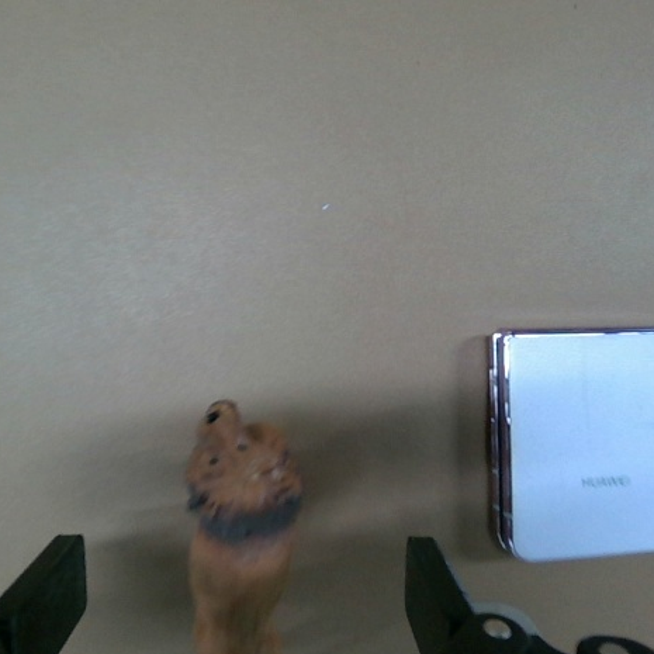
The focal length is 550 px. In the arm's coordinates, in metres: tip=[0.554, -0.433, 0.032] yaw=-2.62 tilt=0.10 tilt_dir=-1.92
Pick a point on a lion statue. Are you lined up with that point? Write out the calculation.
Lion statue: pixel (238, 540)
Where the gripper would land: (247, 549)
Error right in the image ~ -0.002 m
Error up in the image ~ 0.008 m
Image right, in the arm's axes = (cos(yaw), sin(yaw)) = (cos(-2.62), sin(-2.62)) = (-0.867, -0.498)
Image up, in the arm's axes = (-sin(yaw), cos(yaw)) = (0.498, -0.867)
Move = error right * image right + error up * image up = -0.002 * (-0.867, -0.498) + 0.008 * (0.498, -0.867) = (0.006, -0.006) m
Goal = tip + move = (0.554, -0.433) + (0.006, -0.006) = (0.560, -0.439) m
Length of the move = sqrt(0.006**2 + (-0.006)**2) = 0.008 m
Lined up (within 0.02 m)? 0.008 < 0.02, so yes
